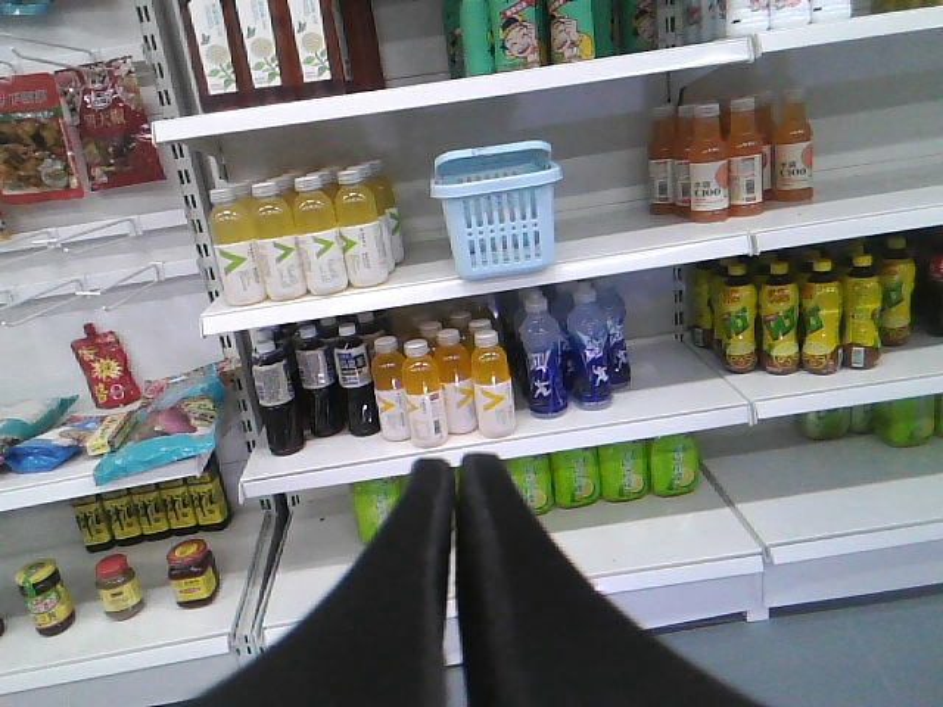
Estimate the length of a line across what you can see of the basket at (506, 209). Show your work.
Real size ≈ 16.0 cm
Edge pixels: (446, 217), (552, 203)
Size in pixels = √((552 − 446)² + (217 − 203)²) = 107 px
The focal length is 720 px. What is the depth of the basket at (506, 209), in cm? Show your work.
Distance = focal length × real size / size in pixels = 720 × 16.0 / 107 = 107.7 cm
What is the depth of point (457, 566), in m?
0.108
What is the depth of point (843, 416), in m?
1.570
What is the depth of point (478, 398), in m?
1.240
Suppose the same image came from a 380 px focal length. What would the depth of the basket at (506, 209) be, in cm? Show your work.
Distance = focal length × real size / size in pixels = 380 × 16.0 / 107 = 56.8 cm
